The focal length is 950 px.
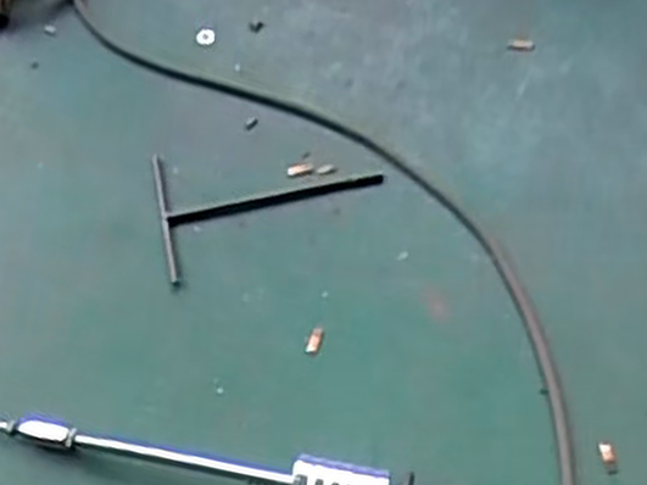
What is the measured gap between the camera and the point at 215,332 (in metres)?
1.17

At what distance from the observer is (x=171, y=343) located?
3.852 ft

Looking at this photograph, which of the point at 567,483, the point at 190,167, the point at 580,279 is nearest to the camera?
the point at 567,483

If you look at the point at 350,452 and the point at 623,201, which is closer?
the point at 350,452

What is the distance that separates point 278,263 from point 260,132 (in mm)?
230

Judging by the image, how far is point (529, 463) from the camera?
1.06m

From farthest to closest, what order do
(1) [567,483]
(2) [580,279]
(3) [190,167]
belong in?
(3) [190,167]
(2) [580,279]
(1) [567,483]

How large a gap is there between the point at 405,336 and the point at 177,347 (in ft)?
0.91

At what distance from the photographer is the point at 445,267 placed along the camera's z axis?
3.905 feet

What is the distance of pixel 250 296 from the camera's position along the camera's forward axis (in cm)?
118.4

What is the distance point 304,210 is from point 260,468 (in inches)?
14.61

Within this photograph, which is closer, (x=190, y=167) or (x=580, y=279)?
(x=580, y=279)

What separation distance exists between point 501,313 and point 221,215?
15.27 inches

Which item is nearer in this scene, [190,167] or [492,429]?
[492,429]

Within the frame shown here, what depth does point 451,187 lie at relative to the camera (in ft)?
4.12

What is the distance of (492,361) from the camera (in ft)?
3.69

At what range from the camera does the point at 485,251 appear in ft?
3.94

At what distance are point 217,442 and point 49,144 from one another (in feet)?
1.68

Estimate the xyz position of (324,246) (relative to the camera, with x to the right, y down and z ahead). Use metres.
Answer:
(0.003, 0.006, 1.213)

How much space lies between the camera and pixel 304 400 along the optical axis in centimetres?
112.2

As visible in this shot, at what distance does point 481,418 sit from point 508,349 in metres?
0.09

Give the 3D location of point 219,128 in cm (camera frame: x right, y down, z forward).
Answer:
(-14.5, -16.1, 136.6)

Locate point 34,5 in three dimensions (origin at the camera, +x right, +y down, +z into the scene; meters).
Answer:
(-0.456, -0.375, 1.554)
